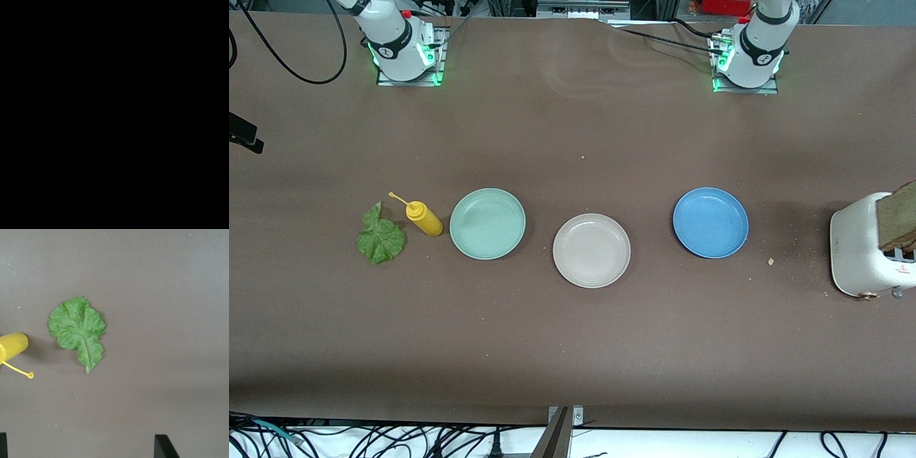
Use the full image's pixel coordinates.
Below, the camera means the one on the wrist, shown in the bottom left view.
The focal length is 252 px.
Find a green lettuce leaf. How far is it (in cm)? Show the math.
Location: (78, 331)
Opposite edges: (57, 307), (103, 352)
Size in pixels = sqrt((103 - 57)**2 + (352 - 307)**2) = 64 px
Real size ~ 14.3 cm
Distance from the camera = focal length * real size / size in pixels = 252 * 14.3 / 64 = 56.3 cm
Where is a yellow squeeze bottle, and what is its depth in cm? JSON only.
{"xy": [4, 347], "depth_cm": 44.7}
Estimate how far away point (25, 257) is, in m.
0.541
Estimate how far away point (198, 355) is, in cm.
57.1
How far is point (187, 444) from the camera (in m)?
0.613
